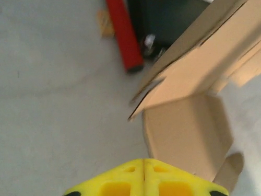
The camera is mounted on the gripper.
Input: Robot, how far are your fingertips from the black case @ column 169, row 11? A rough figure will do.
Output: Approximately 45 cm.
